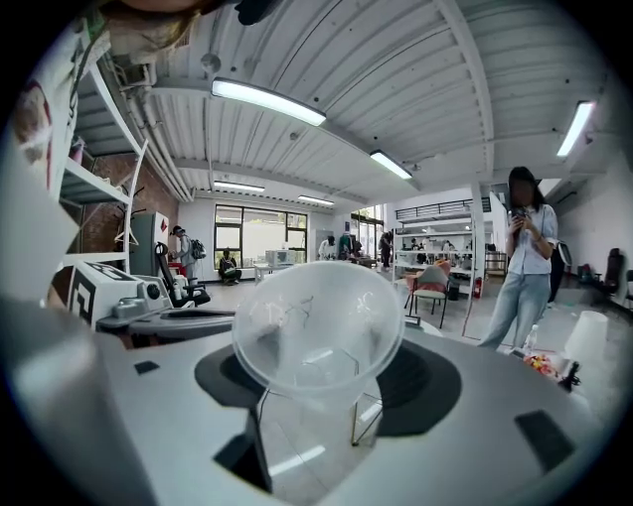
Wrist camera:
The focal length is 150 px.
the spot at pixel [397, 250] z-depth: 3.8 metres
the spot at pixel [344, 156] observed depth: 2.7 metres
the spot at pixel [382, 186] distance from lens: 3.8 metres
